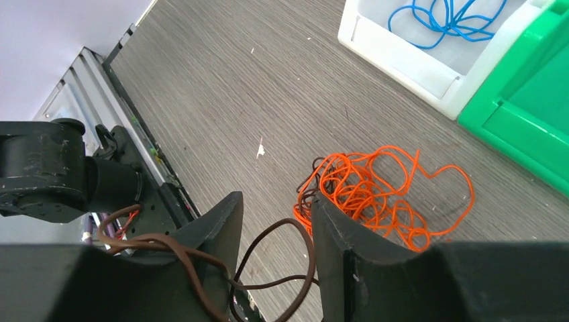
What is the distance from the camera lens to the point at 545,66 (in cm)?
20.5

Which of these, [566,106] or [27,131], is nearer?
[566,106]

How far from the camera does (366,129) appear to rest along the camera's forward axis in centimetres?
25.7

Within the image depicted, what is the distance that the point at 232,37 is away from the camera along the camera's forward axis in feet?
1.16

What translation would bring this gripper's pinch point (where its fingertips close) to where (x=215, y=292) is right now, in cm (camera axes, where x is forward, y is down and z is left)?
(-5.9, 2.2, 1.8)

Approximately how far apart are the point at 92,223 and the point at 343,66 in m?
0.39

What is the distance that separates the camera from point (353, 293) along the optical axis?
6.6 centimetres

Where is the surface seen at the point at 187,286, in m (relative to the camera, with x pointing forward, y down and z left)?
(0.064, 0.027, 0.021)

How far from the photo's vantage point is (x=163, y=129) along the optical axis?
14.78 inches

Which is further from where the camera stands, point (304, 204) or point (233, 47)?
point (233, 47)

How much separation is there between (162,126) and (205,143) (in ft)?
0.27

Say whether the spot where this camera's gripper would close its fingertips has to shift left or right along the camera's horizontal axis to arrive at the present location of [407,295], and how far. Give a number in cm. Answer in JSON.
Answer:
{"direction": "right", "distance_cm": 2.3}

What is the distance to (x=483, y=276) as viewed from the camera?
0.03m

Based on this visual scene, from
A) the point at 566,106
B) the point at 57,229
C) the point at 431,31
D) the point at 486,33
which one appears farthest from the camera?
the point at 57,229

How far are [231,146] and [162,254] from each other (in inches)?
10.00

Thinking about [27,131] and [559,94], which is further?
[27,131]

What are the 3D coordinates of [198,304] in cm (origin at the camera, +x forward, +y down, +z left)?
(7.2, 3.5, 2.1)

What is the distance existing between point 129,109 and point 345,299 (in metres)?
0.44

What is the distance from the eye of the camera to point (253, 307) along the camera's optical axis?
10.70 inches

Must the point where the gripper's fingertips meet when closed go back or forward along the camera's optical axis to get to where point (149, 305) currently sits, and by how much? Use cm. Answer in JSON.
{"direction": "back", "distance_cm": 9.7}

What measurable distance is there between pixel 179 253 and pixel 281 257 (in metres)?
0.21

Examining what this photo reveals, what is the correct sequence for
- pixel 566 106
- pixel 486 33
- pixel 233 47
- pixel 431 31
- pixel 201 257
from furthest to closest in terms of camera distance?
pixel 233 47
pixel 431 31
pixel 486 33
pixel 566 106
pixel 201 257

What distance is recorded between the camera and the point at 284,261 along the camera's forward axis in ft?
0.87

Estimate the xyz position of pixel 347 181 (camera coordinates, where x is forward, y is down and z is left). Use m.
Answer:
(0.252, 0.015, -0.058)

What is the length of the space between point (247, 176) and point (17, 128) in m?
0.21

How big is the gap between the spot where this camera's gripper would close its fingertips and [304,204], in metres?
0.11

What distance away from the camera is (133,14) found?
0.52 meters
